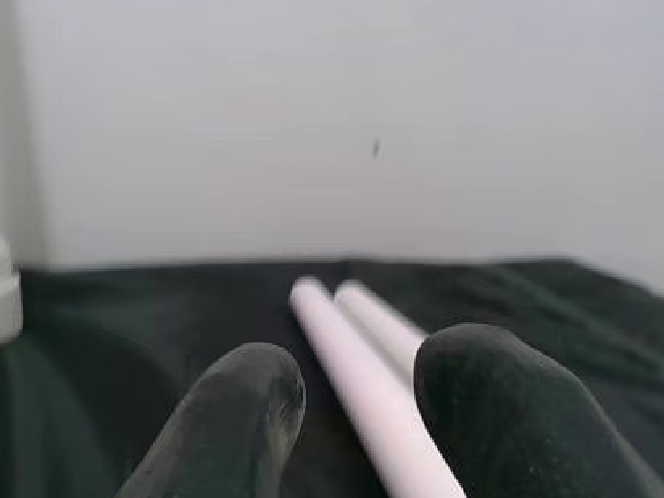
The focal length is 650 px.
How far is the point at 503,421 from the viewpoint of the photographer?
2.84 inches

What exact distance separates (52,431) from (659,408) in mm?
319

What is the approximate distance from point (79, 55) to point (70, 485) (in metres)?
0.338

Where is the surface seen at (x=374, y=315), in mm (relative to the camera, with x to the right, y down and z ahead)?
(26, 42, 404)

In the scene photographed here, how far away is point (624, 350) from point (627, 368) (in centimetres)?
2.9

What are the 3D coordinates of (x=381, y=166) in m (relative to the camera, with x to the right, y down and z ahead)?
(0.040, -0.067, 0.548)

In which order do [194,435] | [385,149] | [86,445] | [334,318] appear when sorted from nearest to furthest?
[194,435] → [86,445] → [334,318] → [385,149]

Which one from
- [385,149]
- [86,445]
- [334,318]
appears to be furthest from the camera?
[385,149]

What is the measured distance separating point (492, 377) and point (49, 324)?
39.0 cm

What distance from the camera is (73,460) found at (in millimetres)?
275

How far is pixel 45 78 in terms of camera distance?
0.478 metres

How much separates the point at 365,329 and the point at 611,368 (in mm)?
158

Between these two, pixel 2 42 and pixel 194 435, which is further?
pixel 2 42

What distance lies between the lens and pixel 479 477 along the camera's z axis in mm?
75

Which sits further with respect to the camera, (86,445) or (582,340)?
(582,340)

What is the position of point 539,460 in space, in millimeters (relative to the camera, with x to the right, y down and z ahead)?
(21, 21, 64)

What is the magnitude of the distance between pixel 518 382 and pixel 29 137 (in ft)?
1.585

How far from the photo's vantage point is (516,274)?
556 millimetres

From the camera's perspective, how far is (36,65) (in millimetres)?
474

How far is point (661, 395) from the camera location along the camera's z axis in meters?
0.374

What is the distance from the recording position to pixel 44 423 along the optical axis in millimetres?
301

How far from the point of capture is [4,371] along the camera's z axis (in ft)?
1.137

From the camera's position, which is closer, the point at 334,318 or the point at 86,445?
the point at 86,445
